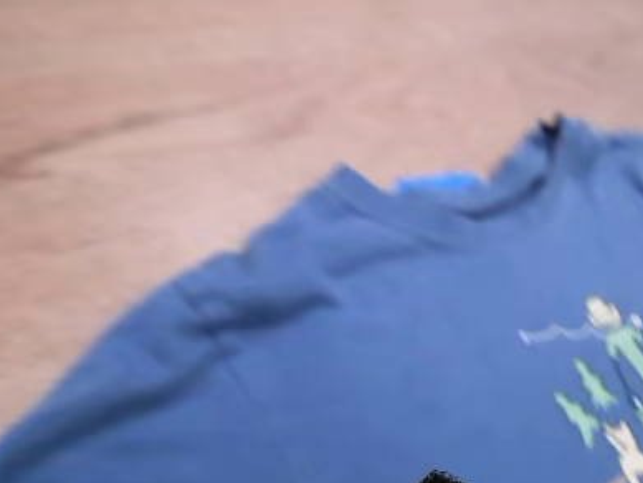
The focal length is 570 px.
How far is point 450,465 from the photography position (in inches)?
9.98

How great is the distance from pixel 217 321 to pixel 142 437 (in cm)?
5.8

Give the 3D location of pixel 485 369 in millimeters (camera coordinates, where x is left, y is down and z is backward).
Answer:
(-85, 66, -288)

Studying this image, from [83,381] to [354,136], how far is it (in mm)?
218

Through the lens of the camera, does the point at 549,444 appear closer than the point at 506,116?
Yes

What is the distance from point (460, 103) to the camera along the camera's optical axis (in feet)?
1.373

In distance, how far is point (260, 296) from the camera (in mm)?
273

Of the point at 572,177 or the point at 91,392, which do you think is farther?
the point at 572,177

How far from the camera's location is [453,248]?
33.1 centimetres

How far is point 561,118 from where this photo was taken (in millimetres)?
415

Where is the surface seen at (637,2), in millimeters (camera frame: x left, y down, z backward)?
(-320, -241, -593)

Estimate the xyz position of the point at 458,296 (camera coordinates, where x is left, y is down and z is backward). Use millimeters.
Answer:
(-76, 31, -312)

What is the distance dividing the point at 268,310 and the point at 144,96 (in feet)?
0.516

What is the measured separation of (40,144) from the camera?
12.28 inches

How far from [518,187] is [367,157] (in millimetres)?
100

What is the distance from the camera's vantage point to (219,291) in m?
0.265

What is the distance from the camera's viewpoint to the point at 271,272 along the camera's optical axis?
0.282 metres

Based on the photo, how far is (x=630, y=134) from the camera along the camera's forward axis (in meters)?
0.447

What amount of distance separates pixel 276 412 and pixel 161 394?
0.162ft

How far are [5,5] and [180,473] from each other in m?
0.296

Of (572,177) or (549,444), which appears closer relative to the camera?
(549,444)
